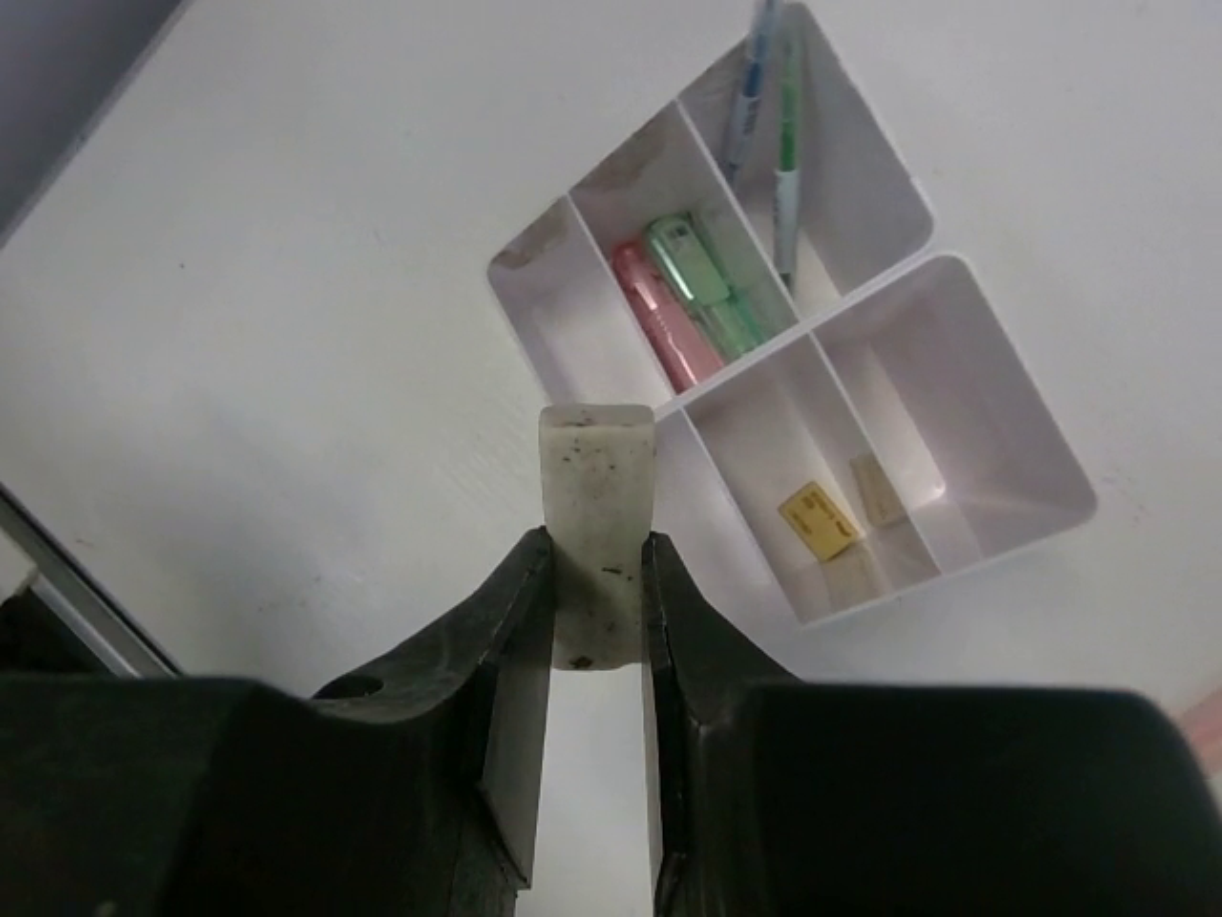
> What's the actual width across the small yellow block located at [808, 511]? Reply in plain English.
I'd estimate 2.2 cm.
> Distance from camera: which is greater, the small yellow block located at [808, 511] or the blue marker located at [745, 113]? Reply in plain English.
Looks like the small yellow block.
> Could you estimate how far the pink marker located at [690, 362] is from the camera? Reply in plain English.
Somewhere near 35.5 cm.
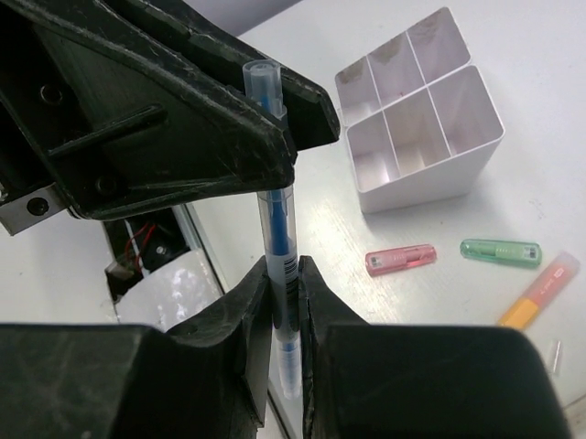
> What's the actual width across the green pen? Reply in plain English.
I'd estimate 2.7 cm.
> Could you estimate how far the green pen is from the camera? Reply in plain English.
Somewhere near 41.4 cm.
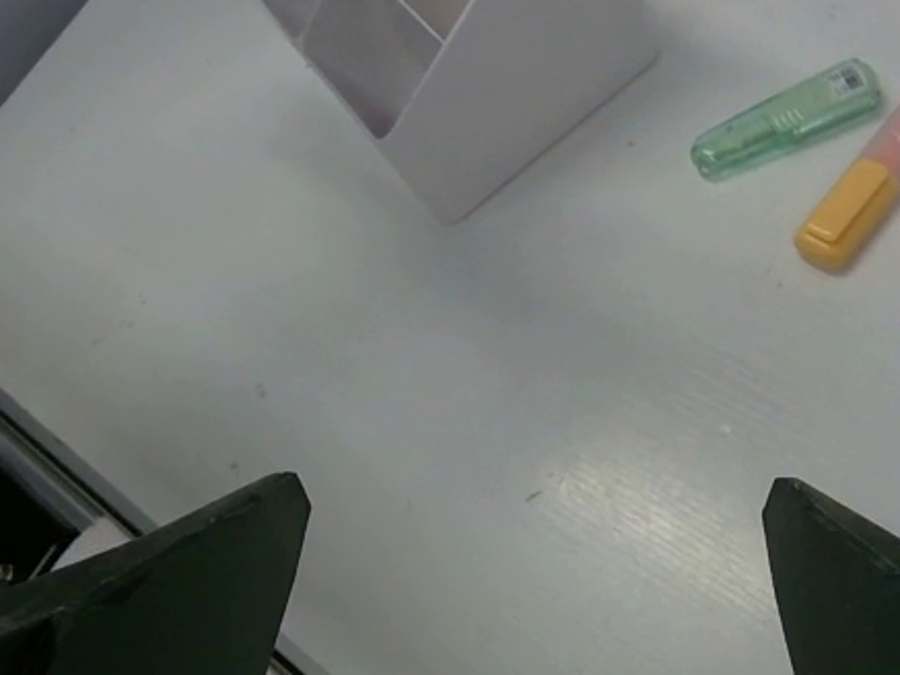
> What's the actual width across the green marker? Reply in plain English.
I'd estimate 2.6 cm.
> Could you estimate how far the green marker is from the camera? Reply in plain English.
Somewhere near 35.3 cm.
